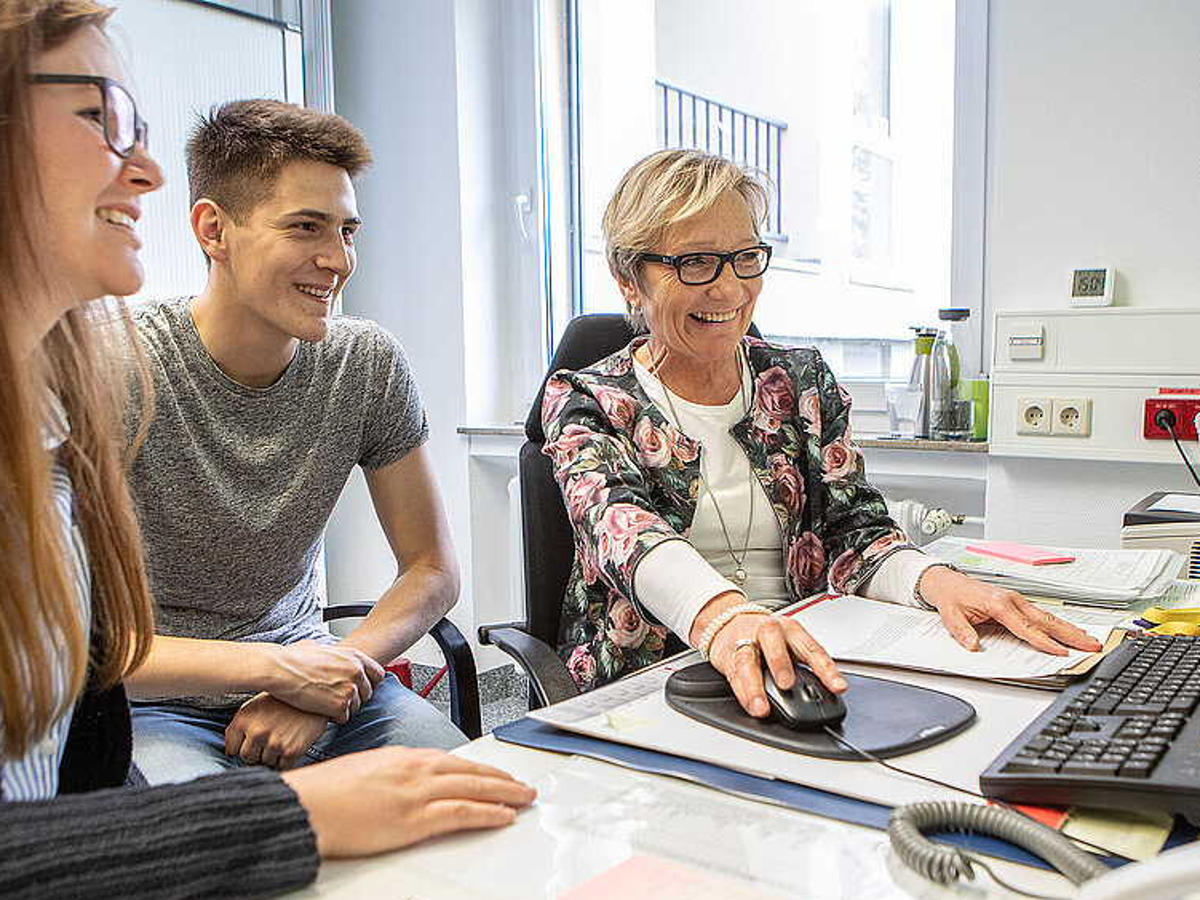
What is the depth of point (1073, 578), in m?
1.438
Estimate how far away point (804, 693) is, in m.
0.900
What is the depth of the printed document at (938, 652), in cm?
118.3
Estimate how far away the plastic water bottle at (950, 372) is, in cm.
229.9
